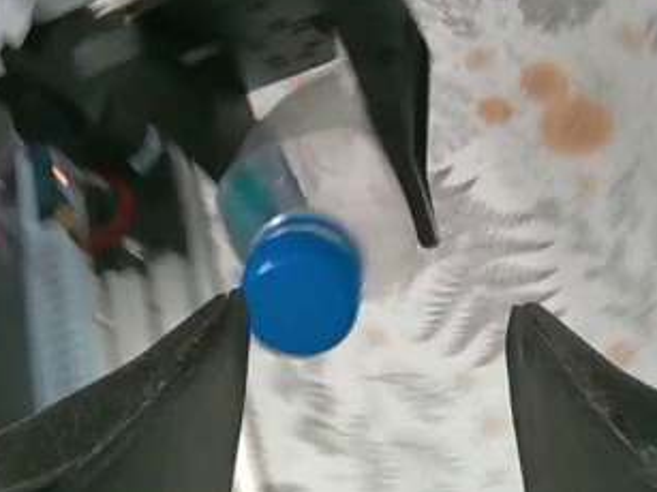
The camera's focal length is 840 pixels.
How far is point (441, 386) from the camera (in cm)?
49.5
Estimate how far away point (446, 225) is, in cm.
54.0
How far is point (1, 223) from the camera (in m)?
0.617
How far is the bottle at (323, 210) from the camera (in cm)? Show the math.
Actual span: about 5.1 cm
Endpoints: (233, 248), (395, 181)
Apparent span = sqrt((395 - 233)^2 + (248 - 181)^2) = 175 px
Distance from the camera = focal length * actual span / apparent span = 840 * 5.1 / 175 = 24.5 cm
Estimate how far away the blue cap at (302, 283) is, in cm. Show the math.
Actual span: about 3.6 cm
Endpoints: (302, 214), (302, 356)
Apparent span = 356 - 214 = 142 px
Distance from the camera = focal length * actual span / apparent span = 840 * 3.6 / 142 = 21.3 cm
